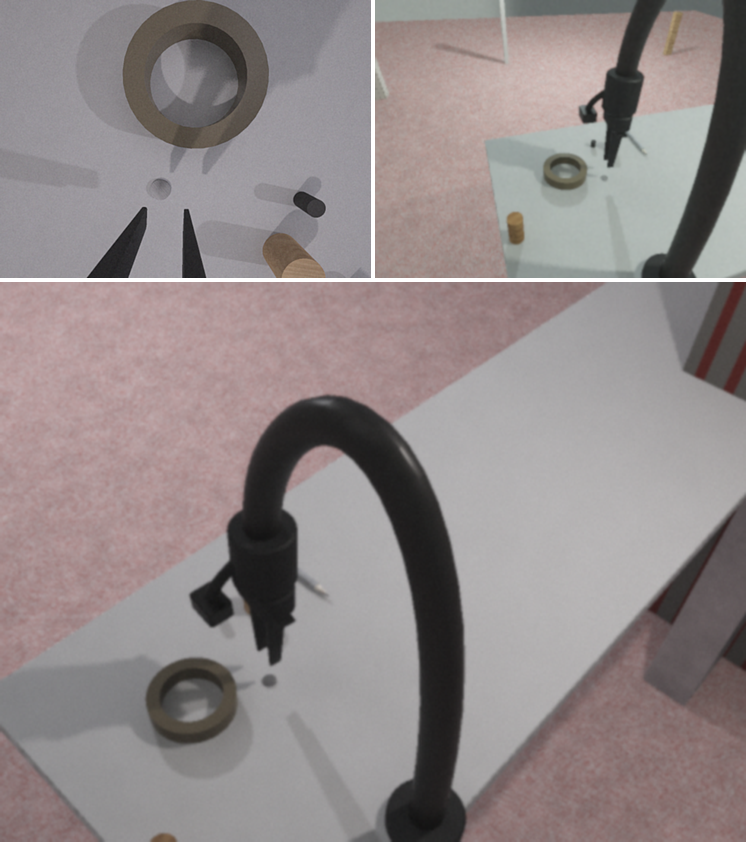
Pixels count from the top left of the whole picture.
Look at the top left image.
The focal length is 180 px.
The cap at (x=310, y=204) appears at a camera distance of 0.144 meters.
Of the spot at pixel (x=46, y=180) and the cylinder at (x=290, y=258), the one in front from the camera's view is the cylinder at (x=290, y=258).
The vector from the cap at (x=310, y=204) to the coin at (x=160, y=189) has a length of 0.122 meters.
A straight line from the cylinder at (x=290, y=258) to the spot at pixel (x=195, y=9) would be 0.196 meters long.
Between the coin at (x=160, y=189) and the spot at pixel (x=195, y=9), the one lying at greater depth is the coin at (x=160, y=189).
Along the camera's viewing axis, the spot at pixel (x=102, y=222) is 0.164 meters out.
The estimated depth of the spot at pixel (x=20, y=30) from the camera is 0.155 meters.
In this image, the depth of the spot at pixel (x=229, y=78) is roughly 0.158 meters.
